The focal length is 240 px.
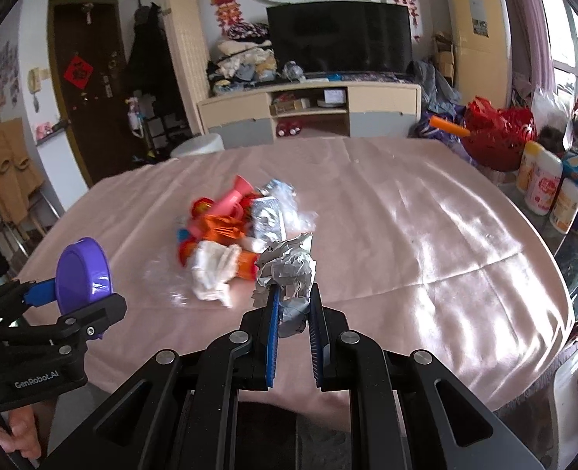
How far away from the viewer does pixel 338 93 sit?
1283 millimetres

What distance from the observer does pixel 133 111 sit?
1.642 metres

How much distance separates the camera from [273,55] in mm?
1385

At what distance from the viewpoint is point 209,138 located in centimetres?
133.3

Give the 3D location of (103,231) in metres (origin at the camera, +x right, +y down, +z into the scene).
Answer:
(-0.348, -0.007, 0.351)

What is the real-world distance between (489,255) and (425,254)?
0.283 feet

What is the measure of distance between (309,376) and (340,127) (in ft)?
5.338

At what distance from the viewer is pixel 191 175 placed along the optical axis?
466mm

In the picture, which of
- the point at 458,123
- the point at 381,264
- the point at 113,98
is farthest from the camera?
the point at 113,98

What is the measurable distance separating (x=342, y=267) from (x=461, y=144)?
46.7 cm

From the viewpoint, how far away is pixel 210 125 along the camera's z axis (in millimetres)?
1468

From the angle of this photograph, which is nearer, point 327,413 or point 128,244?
point 327,413

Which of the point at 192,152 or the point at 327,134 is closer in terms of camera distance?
the point at 192,152

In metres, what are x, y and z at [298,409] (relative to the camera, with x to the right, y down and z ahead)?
(0.006, 0.124, 0.137)

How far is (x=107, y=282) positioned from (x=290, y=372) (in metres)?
0.141

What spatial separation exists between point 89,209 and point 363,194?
2.063ft

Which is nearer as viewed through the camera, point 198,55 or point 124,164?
point 198,55

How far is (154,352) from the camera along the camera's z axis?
0.174 m

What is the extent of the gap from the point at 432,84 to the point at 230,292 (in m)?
1.753

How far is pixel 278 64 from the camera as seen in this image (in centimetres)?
144.1

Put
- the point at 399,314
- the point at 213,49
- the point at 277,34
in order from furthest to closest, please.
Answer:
the point at 213,49
the point at 277,34
the point at 399,314

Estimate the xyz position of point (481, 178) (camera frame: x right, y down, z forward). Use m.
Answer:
(0.333, -0.098, 0.306)

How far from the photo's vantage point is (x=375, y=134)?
4.539 feet
